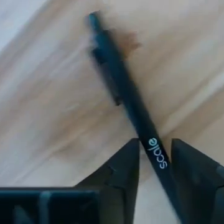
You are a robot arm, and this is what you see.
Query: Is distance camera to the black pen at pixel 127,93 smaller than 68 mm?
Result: nope
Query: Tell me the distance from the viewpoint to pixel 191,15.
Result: approximately 95 mm
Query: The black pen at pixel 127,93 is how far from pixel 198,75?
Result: approximately 40 mm
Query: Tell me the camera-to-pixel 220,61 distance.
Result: approximately 98 mm
